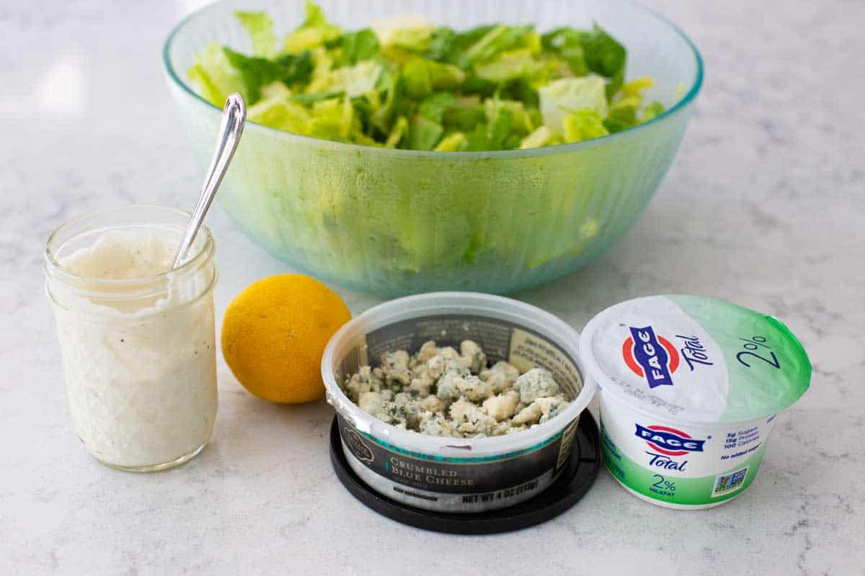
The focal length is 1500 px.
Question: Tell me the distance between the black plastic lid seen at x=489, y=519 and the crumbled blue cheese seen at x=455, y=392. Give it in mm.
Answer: 60mm

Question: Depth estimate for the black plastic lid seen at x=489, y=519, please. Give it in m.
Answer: 0.620m

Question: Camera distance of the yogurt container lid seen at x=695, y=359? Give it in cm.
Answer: 62.6cm

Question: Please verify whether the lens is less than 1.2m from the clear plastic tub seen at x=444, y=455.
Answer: Yes

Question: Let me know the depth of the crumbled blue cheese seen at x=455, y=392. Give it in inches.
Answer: 25.6in

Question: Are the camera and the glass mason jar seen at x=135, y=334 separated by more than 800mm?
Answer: No

